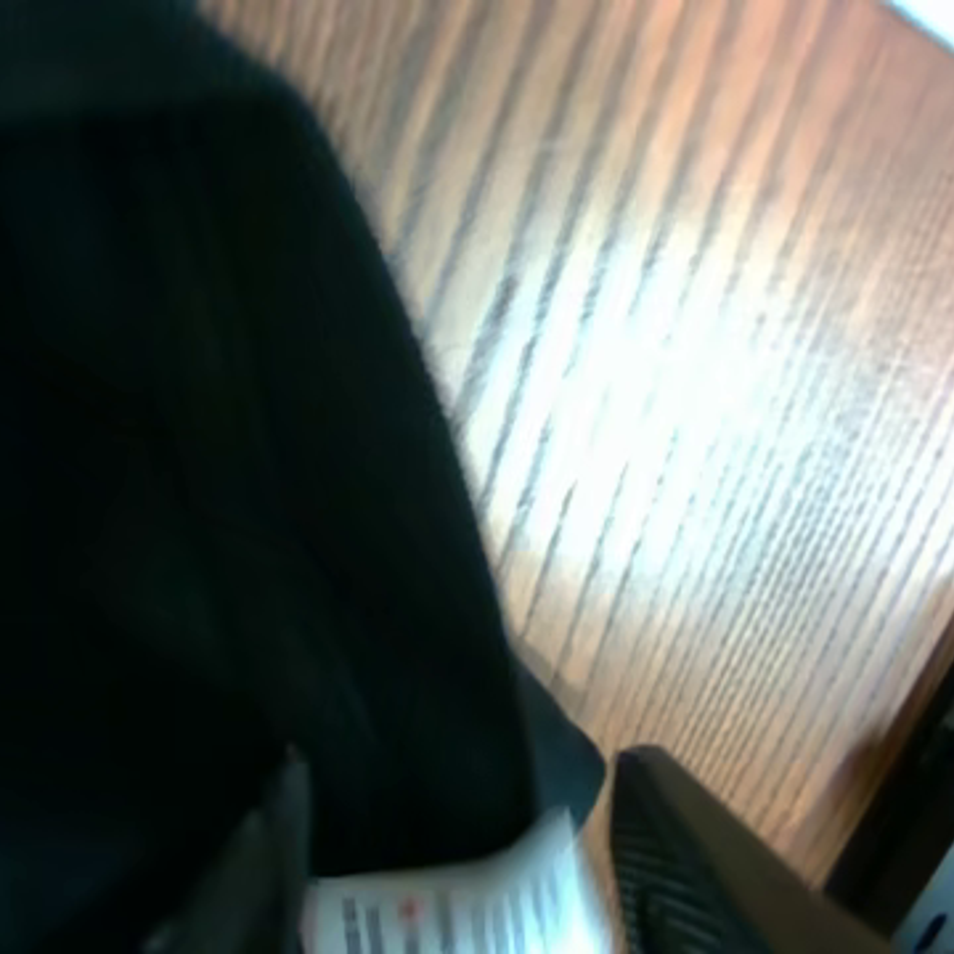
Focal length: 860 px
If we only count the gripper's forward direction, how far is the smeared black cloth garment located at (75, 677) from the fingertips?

approximately 0.059 meters

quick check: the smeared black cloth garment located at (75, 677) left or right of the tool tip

left

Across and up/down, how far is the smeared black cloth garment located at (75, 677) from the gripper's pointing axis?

left by 0.073 meters, down by 0.031 meters

